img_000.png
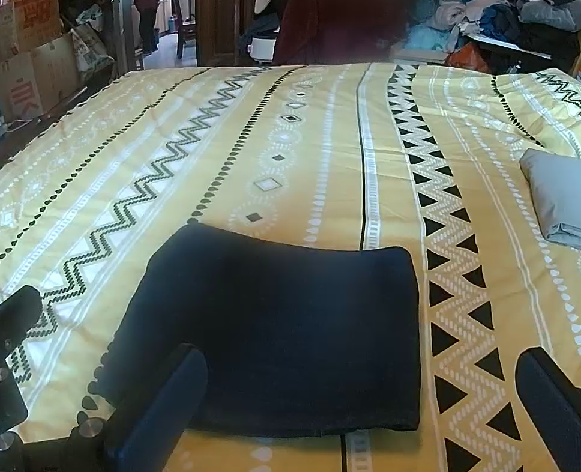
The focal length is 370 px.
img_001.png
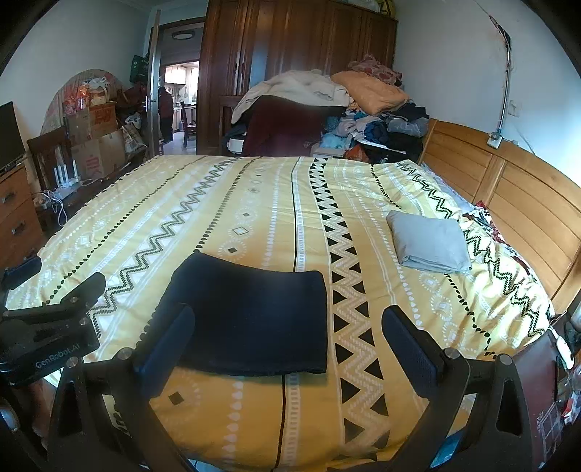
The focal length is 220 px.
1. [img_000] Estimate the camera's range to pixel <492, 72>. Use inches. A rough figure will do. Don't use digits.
fifty-four inches
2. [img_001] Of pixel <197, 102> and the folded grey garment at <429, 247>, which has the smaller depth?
the folded grey garment at <429, 247>
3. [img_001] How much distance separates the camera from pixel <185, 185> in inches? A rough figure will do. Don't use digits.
thirty-five inches
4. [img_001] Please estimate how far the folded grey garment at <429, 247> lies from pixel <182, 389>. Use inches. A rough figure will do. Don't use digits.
thirty-one inches
